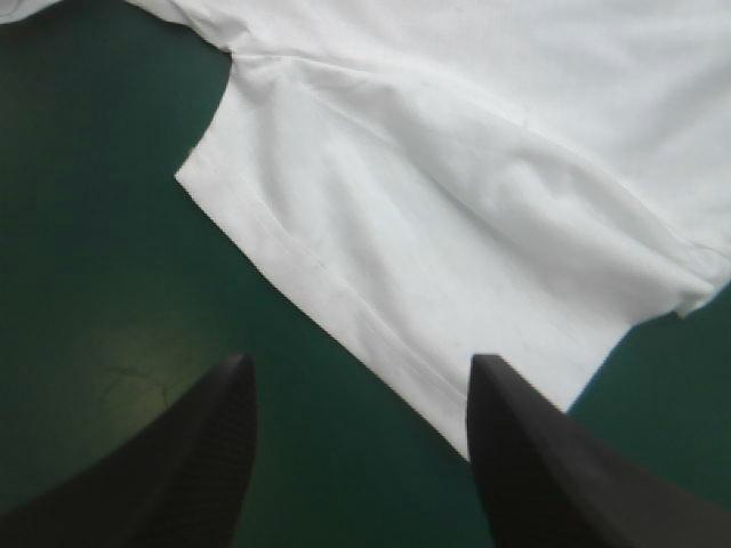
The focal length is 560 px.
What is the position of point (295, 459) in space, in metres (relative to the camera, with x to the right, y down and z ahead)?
(-0.028, 0.091, 0.241)

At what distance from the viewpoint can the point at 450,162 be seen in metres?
0.224

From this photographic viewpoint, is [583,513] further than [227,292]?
No

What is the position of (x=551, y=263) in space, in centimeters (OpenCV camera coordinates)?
(8.0, 0.7, 23.8)

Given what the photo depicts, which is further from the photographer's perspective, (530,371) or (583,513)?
(530,371)

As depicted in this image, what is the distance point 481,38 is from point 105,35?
154 mm

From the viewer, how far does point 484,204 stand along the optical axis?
23.5cm

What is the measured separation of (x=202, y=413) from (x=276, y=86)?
0.161 meters

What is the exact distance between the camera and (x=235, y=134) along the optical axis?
226 mm

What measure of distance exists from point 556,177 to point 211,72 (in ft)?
0.493

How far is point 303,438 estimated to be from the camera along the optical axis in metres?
0.241

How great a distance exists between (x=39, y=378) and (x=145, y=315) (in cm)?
5.0

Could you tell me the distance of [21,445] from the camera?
0.237 meters

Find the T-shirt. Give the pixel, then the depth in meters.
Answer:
(458, 230), 0.234 meters

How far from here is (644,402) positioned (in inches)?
9.70

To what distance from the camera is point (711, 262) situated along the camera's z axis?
24.5cm

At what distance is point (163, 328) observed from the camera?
23.8 cm
